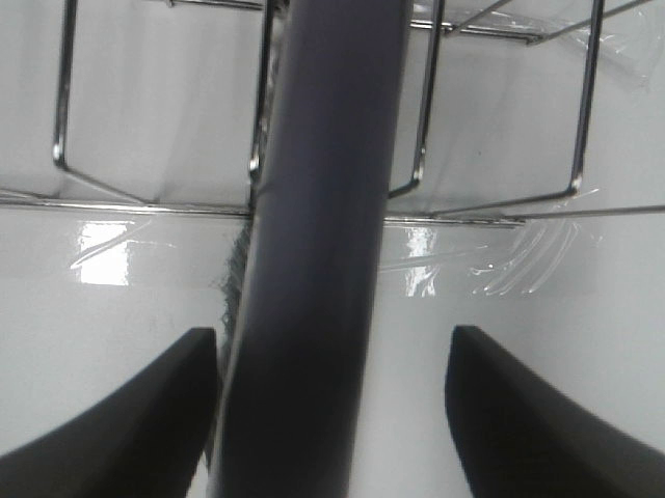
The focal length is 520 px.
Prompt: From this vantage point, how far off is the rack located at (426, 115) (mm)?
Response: 206 mm, roughly.

